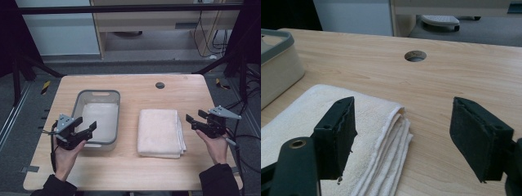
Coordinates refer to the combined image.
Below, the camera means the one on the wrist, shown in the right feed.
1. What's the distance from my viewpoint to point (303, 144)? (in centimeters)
6.5 centimeters
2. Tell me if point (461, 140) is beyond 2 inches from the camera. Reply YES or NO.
YES
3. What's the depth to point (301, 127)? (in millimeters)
212 millimeters
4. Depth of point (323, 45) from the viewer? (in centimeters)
49.4 centimeters
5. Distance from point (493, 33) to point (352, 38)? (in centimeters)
157.2 centimeters
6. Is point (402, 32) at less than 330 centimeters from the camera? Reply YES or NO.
YES
